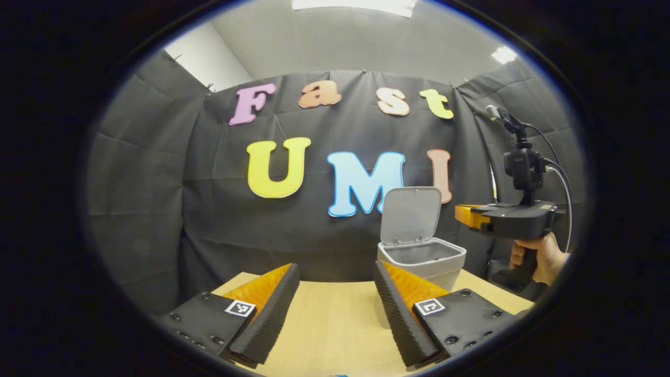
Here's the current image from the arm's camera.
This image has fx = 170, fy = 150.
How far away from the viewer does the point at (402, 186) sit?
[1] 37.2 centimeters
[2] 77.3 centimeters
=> 2
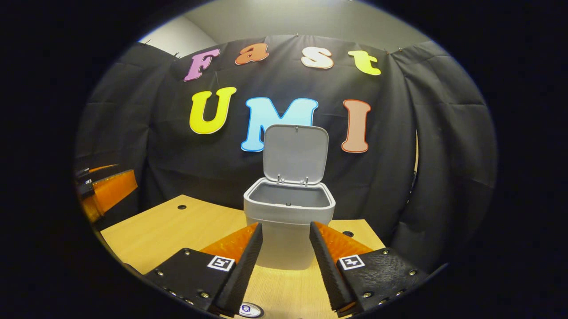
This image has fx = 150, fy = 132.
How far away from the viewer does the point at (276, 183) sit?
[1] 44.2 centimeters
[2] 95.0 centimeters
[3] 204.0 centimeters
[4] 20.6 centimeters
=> 1
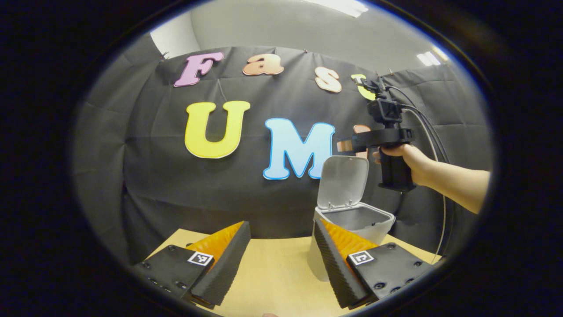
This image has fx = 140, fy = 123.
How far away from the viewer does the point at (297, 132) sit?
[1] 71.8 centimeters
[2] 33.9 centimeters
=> 1
